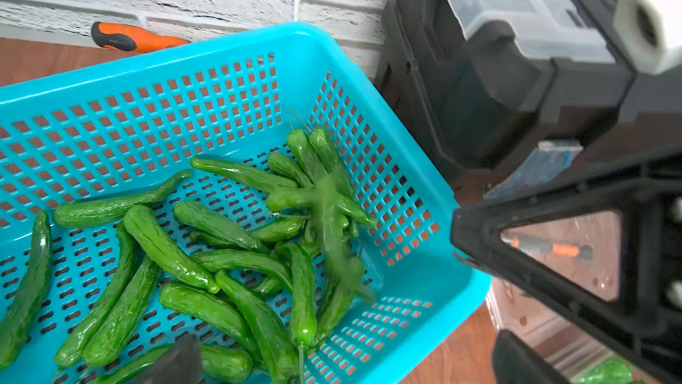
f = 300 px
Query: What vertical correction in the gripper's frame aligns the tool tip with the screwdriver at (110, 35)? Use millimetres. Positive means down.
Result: -63
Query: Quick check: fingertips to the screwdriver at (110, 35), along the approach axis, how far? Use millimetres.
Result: 307
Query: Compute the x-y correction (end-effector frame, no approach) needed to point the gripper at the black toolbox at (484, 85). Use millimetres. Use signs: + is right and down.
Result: [86, -47]
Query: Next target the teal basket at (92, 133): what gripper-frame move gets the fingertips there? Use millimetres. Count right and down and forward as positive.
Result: [-194, -11, 147]
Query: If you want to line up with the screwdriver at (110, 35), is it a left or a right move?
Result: left
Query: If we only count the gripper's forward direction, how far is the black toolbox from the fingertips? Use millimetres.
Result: 133
